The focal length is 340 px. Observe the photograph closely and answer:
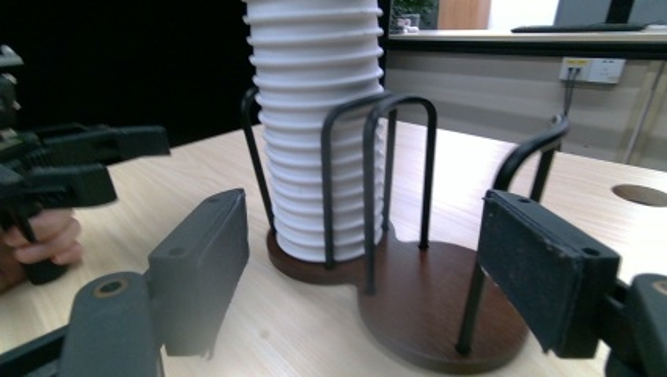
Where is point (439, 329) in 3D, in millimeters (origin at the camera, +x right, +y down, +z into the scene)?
(61, 81, 195)

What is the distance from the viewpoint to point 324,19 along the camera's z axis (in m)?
0.184

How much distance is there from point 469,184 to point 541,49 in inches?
32.59

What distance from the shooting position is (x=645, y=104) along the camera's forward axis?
1116 millimetres

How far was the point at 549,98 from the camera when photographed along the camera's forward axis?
129.1 centimetres

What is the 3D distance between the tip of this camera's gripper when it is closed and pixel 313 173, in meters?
0.112

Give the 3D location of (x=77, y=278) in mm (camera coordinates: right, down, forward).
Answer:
(-203, 73, 270)

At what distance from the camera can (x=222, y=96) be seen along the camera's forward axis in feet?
4.073

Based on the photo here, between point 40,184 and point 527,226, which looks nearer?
point 527,226

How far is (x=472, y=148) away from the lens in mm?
481

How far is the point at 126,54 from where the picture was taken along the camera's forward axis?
1.004m

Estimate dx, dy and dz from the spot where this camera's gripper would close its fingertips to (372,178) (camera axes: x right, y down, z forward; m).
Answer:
(0.013, -0.012, 0.077)

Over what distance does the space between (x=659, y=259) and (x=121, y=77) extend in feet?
4.021

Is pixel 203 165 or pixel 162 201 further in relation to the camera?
pixel 203 165

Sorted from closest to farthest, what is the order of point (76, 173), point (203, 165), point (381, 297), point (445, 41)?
point (76, 173), point (381, 297), point (203, 165), point (445, 41)

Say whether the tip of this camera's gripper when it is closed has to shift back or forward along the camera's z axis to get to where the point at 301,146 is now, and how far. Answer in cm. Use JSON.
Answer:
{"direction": "forward", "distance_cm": 10.0}

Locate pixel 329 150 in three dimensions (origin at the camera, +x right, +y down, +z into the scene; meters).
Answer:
(-0.002, -0.023, 0.205)

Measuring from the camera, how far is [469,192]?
0.367m

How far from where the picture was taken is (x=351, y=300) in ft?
0.764

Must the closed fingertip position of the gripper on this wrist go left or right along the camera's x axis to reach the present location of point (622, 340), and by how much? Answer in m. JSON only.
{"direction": "right", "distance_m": 0.043}

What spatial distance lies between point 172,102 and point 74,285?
100.7cm

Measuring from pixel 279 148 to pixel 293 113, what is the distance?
27 mm

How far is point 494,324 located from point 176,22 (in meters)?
1.201

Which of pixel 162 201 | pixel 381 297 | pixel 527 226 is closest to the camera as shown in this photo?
pixel 527 226

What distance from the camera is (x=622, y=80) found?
113.6 cm

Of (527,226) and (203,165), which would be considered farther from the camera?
(203,165)

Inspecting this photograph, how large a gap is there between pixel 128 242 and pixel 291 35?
0.246 metres
